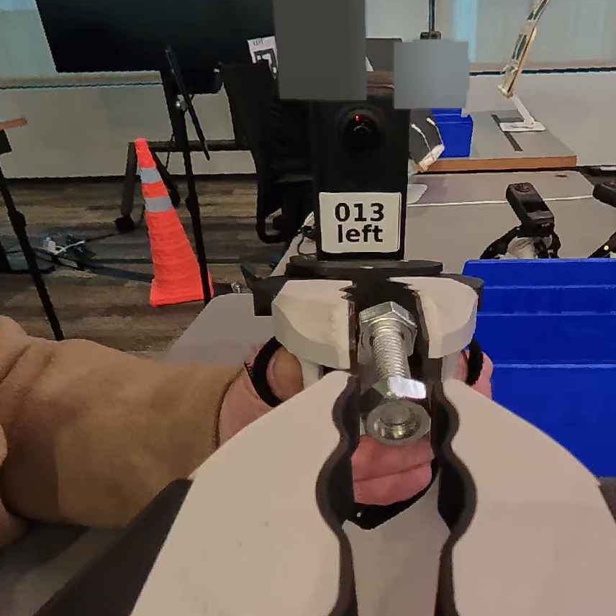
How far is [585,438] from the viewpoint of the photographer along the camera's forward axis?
370 millimetres

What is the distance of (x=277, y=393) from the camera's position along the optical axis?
223mm

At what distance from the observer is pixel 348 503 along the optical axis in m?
0.103

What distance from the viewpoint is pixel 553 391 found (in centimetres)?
35.5

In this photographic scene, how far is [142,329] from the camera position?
9.151 feet

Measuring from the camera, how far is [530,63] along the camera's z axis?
15.913 ft
